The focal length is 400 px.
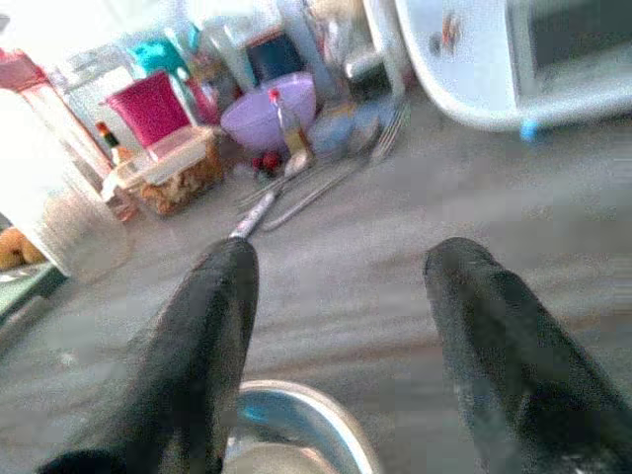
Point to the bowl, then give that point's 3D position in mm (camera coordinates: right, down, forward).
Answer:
(297, 434), at (-7, 90, 174)

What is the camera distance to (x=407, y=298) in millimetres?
217

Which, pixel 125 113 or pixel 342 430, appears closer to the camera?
pixel 342 430

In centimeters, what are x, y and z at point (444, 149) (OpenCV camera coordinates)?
(10.9, -6.6, 33.1)

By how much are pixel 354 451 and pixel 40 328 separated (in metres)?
0.364

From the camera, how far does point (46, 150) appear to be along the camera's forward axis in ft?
1.270

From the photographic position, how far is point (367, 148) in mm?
393

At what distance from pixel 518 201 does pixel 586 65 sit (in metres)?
0.100

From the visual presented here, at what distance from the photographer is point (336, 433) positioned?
0.162m

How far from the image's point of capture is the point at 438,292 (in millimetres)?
94

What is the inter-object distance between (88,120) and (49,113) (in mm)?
107

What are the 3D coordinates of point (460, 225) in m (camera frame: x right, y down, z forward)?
(0.091, -0.002, 0.248)

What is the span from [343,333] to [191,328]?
0.528 feet

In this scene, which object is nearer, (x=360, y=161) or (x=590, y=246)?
(x=590, y=246)

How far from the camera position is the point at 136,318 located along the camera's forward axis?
12.74 inches

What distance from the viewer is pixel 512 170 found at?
0.888 feet

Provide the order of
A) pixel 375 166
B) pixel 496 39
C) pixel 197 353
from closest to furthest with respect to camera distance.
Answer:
1. pixel 197 353
2. pixel 496 39
3. pixel 375 166

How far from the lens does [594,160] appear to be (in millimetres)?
243
